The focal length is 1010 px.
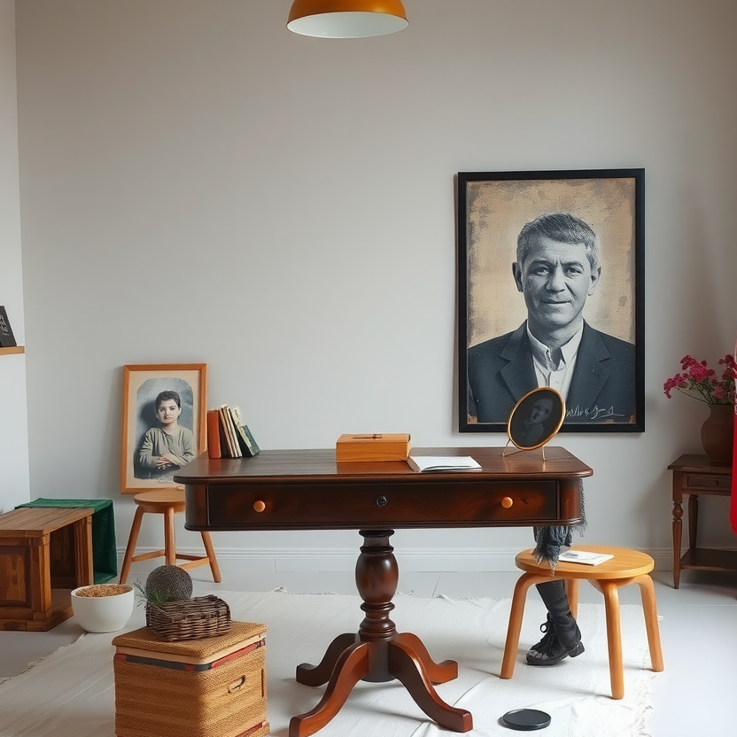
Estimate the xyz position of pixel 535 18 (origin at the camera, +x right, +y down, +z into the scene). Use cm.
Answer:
(86, -181, 523)

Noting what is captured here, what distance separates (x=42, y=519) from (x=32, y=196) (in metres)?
1.89

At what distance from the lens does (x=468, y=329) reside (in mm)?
5282

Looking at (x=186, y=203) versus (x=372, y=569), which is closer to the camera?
(x=372, y=569)

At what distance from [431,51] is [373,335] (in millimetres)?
1512

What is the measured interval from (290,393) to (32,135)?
2008 mm

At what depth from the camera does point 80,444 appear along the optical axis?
5.58 metres

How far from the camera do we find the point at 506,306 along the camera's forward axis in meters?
5.26

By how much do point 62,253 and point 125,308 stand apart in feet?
1.52

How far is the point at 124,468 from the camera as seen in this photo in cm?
548

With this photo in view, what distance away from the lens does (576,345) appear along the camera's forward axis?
5.21 metres

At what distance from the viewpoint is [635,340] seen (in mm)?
5176

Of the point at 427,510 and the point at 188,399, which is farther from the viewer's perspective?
the point at 188,399

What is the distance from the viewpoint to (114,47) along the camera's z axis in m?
5.48

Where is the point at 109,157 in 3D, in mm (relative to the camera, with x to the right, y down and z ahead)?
(-1411, -1151, 5497)

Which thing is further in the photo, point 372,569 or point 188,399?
point 188,399

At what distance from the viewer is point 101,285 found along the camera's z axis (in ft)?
18.1

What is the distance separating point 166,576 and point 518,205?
2982 mm

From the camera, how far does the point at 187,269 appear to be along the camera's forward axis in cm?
546

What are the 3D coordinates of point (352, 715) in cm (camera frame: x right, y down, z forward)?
(-5, 113, 327)

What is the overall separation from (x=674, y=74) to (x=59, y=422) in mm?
3756
